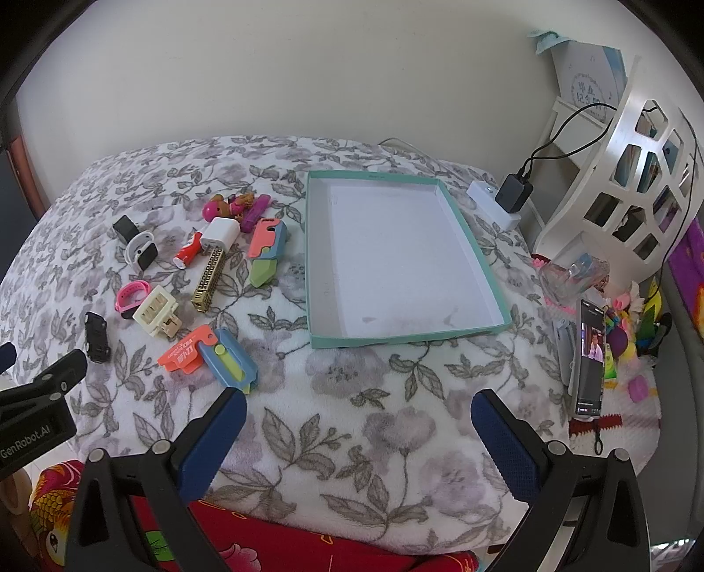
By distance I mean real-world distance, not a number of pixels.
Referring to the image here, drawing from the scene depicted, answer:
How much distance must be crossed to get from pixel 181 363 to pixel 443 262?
0.337 meters

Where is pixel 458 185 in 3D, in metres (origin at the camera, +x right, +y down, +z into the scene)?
(0.207, -0.254, 0.484)

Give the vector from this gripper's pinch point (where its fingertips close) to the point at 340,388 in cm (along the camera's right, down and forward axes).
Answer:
(-1.6, 3.8, 12.1)

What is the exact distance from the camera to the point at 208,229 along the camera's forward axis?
30.9 centimetres

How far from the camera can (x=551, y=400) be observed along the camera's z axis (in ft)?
0.867

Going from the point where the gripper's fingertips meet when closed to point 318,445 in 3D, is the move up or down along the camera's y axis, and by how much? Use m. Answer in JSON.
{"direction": "down", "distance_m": 0.084}

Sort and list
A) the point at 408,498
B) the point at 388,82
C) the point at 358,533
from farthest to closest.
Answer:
1. the point at 388,82
2. the point at 408,498
3. the point at 358,533

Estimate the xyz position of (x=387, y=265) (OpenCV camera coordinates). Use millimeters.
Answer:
(38, -55, 335)

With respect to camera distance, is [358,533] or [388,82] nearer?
[358,533]

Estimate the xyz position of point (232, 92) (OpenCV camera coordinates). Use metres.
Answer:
(-0.296, -0.522, 0.439)

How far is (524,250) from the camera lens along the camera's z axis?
0.407 metres

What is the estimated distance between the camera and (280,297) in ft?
0.970

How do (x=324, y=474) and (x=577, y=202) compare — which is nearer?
(x=324, y=474)

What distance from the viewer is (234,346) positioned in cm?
24.1

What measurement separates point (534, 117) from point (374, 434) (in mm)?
726

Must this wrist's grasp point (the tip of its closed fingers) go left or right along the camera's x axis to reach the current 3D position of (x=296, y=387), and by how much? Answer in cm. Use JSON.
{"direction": "left", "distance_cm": 5.8}

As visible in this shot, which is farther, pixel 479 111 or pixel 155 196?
pixel 479 111

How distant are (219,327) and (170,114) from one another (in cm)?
68.6

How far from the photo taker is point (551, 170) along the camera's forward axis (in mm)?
510

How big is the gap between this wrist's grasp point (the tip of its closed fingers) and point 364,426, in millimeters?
126

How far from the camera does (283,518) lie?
17.6 centimetres

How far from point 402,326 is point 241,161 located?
44.9cm

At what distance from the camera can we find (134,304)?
0.244 meters

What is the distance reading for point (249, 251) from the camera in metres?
0.308

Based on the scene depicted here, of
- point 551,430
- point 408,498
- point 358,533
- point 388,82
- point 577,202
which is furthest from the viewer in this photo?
point 388,82

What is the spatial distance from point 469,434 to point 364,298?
0.610 ft

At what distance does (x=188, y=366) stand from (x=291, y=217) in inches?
9.72
